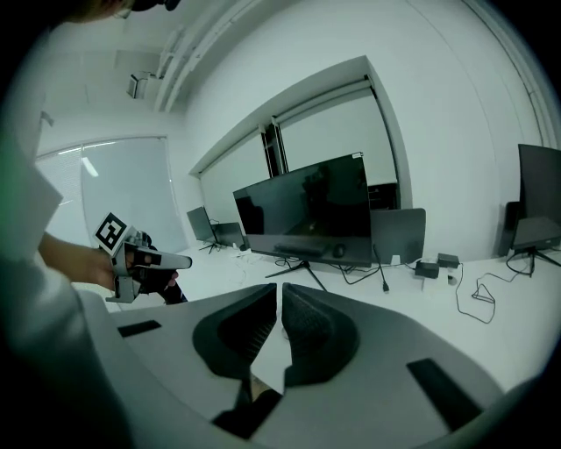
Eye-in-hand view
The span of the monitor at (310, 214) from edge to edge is 13.8 inches.
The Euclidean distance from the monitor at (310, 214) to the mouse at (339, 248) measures 6.1 inches.
